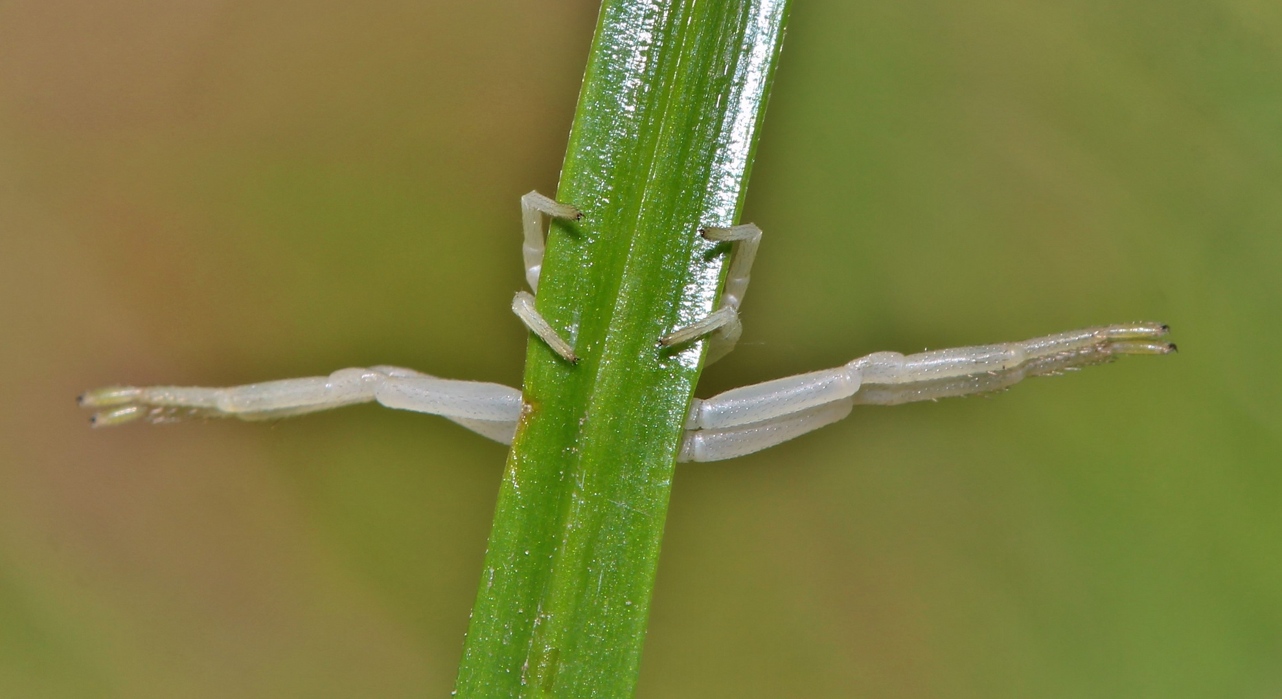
* **the white crab spider estimated length (meters):** 0.018
